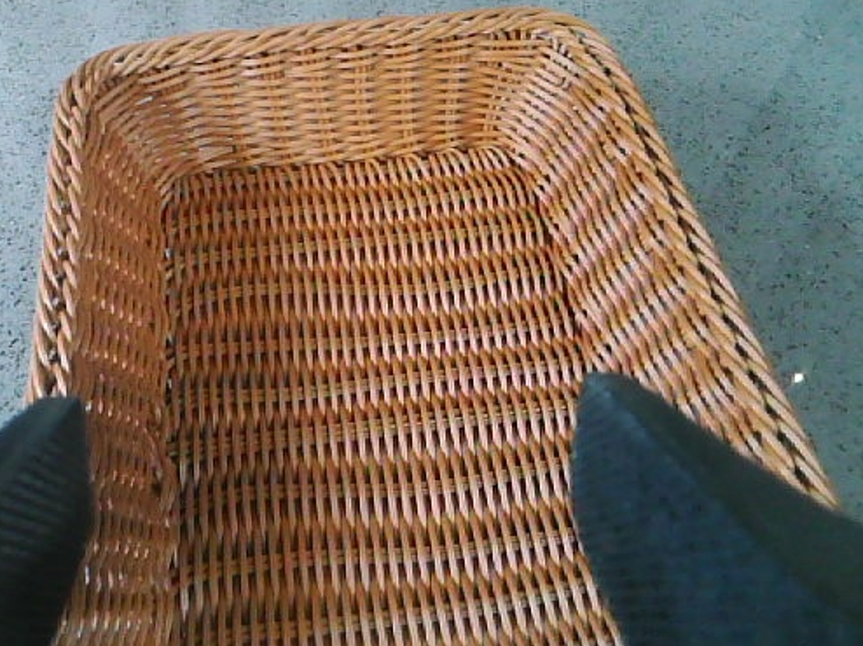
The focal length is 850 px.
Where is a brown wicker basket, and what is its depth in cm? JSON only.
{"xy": [318, 103], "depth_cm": 39.8}
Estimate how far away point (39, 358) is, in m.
0.286
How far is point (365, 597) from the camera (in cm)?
29.5
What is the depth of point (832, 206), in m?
0.418
